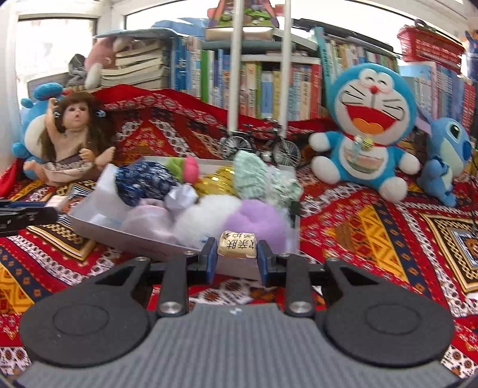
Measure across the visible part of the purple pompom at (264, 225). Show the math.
Real span ≈ 6.2 cm
Opposite edges: (235, 212), (287, 235)
Span in the image = √((287 − 235)² + (235 − 212)²) = 57 px
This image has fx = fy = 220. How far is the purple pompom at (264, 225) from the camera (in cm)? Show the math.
Distance = focal length × real span ÷ span in the image = 220 × 6.2 ÷ 57 = 23.9 cm
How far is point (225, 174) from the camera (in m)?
0.344
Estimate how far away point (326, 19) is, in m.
0.480
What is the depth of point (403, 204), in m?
0.333
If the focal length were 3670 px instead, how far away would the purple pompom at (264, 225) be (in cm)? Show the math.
Distance = focal length × real span ÷ span in the image = 3670 × 6.2 ÷ 57 = 399.2 cm
